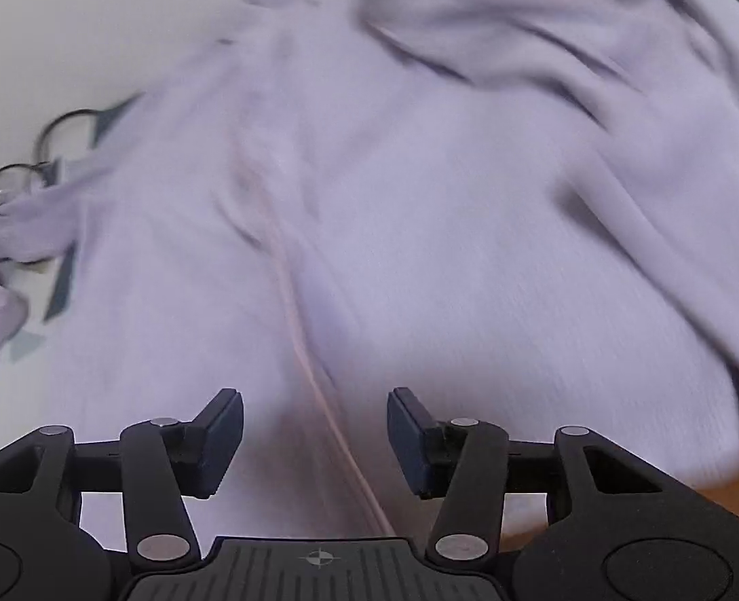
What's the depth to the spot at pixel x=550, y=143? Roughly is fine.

About 29 centimetres from the camera.

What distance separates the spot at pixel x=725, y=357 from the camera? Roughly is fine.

I'd say 18 centimetres.

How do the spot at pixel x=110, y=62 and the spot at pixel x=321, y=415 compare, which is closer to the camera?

It's the spot at pixel x=321, y=415.

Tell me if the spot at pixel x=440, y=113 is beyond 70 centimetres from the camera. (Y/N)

N

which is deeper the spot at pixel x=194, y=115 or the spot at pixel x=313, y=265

I think the spot at pixel x=194, y=115.

